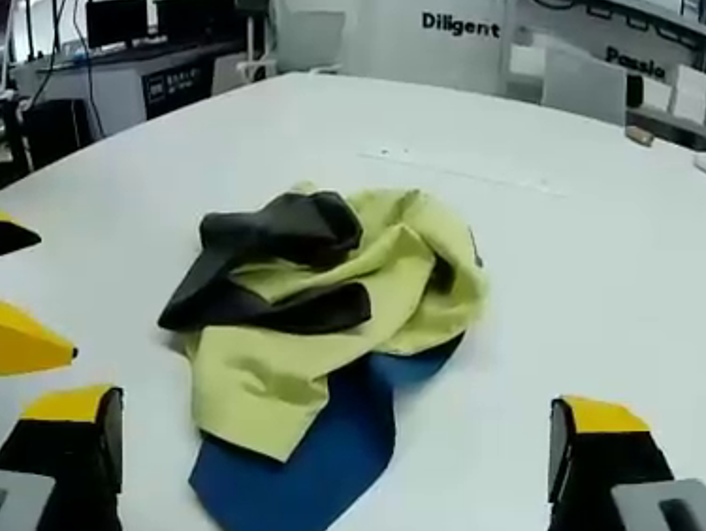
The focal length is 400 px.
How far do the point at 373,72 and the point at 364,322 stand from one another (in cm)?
269.4

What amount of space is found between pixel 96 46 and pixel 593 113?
3.04 m

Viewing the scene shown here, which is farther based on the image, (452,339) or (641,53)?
(641,53)

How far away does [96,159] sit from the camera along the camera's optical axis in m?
0.51

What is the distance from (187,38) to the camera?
7.776 feet

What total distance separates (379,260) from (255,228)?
0.293 ft

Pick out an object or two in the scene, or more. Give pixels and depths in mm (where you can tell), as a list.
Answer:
- garment [322,287]: 237 mm
- blue template [307,471]: 182 mm
- white table [673,255]

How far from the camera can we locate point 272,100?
0.80m

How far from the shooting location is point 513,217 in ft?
1.35

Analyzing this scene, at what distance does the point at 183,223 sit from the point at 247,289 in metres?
0.17

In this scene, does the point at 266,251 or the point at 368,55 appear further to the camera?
the point at 368,55

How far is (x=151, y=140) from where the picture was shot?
22.67 inches

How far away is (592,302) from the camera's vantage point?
29.6 cm

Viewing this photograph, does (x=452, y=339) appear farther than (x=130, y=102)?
No

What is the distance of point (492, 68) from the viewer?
2272mm

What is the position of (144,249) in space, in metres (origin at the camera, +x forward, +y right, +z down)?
(0.329, -0.191, -0.011)

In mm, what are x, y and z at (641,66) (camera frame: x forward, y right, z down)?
(1879, 1963, -1221)

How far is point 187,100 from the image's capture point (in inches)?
82.55
